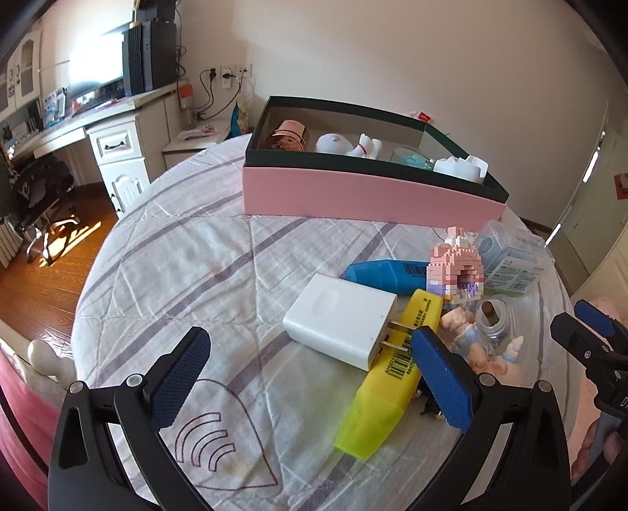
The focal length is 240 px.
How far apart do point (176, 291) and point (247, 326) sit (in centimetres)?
5.4

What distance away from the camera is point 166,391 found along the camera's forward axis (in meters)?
0.064

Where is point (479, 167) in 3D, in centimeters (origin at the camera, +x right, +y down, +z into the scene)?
(17.5, -9.2, 18.8)

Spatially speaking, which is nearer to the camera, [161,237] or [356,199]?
[161,237]

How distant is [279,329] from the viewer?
13.3cm

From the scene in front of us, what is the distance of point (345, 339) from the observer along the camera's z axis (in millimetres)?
104

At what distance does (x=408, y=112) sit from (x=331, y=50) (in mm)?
588

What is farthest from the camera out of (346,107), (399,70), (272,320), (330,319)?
(399,70)

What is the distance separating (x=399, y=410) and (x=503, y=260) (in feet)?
0.446

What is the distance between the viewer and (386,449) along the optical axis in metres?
0.090

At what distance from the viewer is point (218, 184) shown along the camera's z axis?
0.225 m

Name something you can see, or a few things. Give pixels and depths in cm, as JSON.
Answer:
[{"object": "round table", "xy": [188, 251], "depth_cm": 16.2}, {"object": "yellow highlighter", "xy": [392, 373], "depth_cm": 10.0}]

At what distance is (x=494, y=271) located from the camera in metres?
0.149

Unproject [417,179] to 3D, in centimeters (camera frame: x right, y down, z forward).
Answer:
(9.4, -6.8, 18.6)

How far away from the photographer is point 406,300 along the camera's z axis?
0.506ft

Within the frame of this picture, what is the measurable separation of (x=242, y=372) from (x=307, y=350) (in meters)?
0.037

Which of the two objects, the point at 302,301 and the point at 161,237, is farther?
the point at 161,237

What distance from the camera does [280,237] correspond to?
0.606ft
